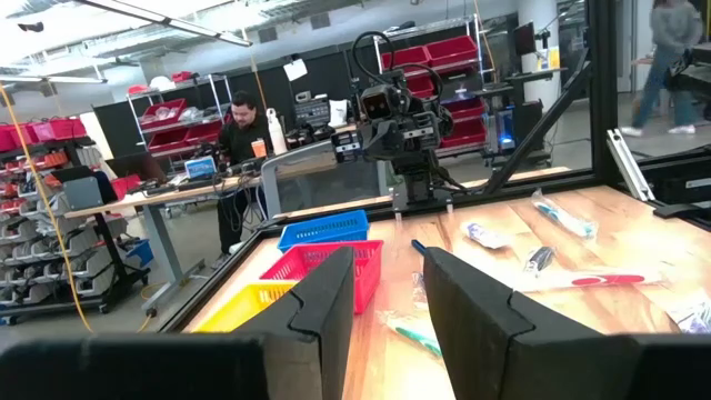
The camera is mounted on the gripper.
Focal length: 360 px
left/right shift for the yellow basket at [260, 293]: Left: 13.9cm
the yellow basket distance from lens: 46.7cm
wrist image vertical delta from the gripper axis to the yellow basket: Down: 21.5cm
